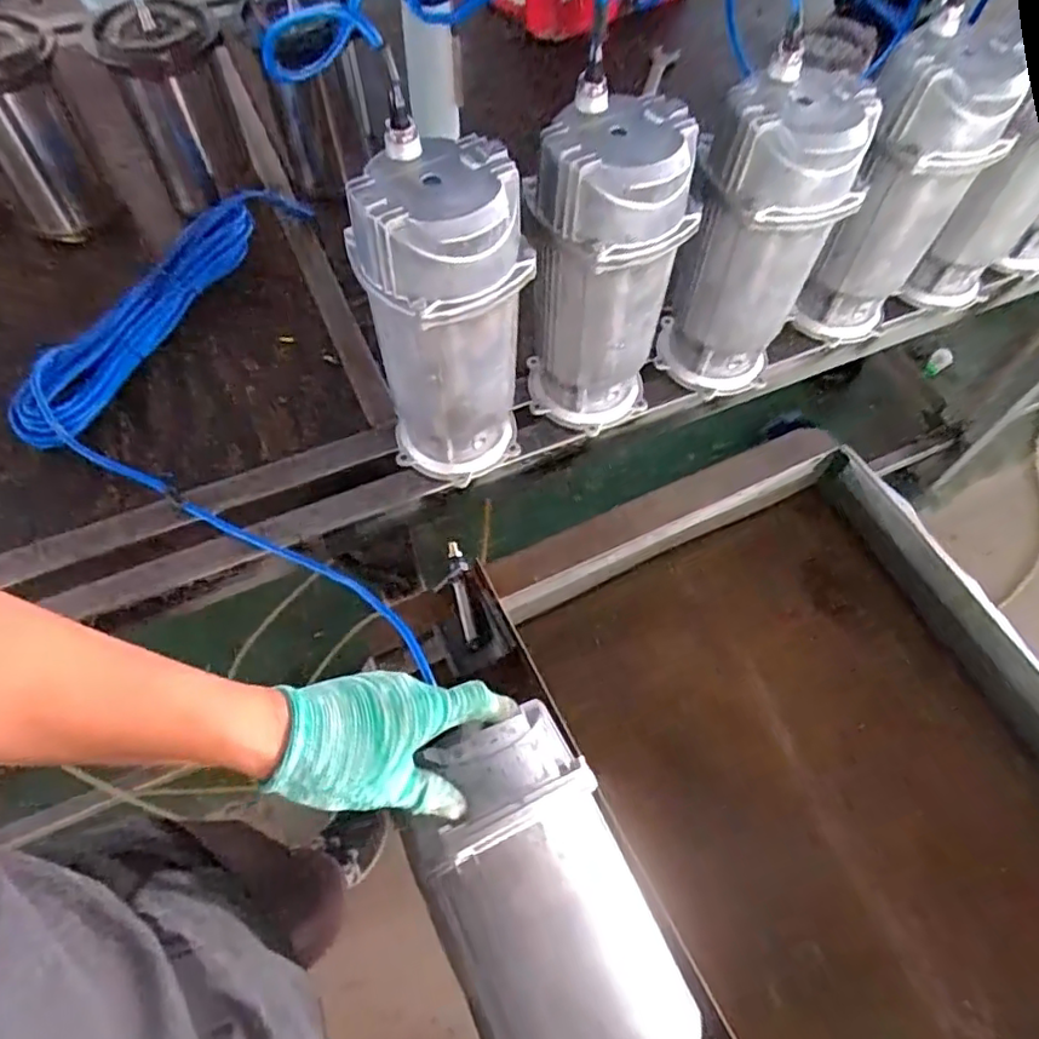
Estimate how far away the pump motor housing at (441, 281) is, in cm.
61.1
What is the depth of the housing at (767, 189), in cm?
67.8
